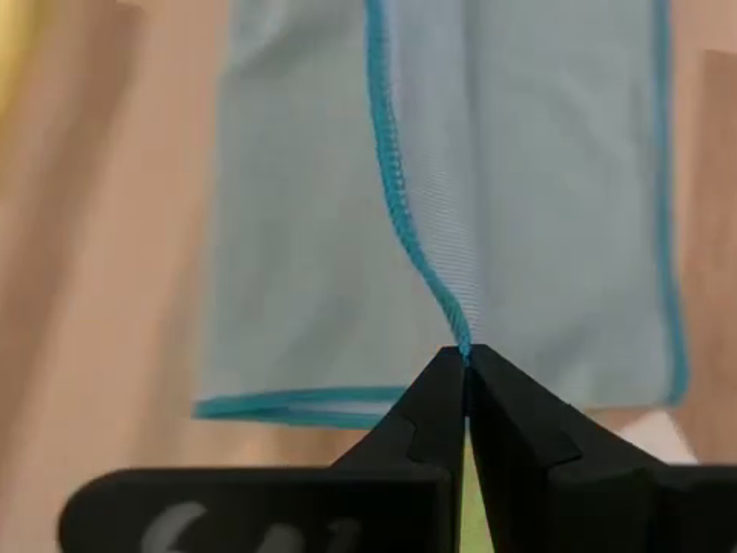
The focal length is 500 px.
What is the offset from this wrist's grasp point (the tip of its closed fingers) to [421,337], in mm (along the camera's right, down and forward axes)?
(2, 5, 102)

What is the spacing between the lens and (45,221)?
0.750 ft

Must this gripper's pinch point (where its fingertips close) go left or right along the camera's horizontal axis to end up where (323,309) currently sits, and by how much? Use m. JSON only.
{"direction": "left", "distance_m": 0.039}

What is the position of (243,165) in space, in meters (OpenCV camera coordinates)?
(-0.055, -0.050, 0.229)

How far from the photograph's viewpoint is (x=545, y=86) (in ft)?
0.751

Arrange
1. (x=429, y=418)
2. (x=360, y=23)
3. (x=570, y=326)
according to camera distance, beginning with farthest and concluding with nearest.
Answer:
(x=360, y=23)
(x=570, y=326)
(x=429, y=418)

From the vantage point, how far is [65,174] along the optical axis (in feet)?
0.762

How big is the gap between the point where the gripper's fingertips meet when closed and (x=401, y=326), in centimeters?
10.4

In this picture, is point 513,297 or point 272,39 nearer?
point 513,297

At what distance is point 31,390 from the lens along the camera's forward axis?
0.704 ft

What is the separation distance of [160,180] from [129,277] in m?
0.045

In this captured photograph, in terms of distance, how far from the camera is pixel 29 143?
0.236 metres

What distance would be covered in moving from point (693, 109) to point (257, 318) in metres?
0.223

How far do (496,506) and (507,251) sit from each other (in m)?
0.151

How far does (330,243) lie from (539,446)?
0.168m

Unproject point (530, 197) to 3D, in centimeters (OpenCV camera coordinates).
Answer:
(7.3, -3.6, 21.9)

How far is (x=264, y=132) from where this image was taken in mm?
232

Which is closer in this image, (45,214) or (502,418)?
(502,418)

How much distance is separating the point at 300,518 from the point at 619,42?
0.267 metres

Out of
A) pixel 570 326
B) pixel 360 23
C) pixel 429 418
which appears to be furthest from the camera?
pixel 360 23

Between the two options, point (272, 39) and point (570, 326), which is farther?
point (272, 39)

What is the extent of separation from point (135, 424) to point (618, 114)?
25.2 centimetres

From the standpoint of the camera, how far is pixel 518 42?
9.21 inches

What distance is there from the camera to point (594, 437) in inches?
2.43

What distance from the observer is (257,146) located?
0.231m

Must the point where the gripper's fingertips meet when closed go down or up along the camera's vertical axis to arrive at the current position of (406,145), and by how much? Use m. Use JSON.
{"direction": "up", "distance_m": 0.079}

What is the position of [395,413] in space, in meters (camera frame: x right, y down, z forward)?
(0.004, 0.020, 0.073)
